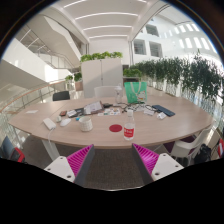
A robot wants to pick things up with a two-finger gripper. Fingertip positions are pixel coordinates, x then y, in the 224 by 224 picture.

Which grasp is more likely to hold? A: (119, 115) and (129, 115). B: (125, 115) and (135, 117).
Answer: B

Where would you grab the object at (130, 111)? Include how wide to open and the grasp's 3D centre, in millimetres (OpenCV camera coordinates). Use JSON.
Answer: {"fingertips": [[122, 117], [137, 116]], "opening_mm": 72, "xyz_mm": [84, 26, 409]}

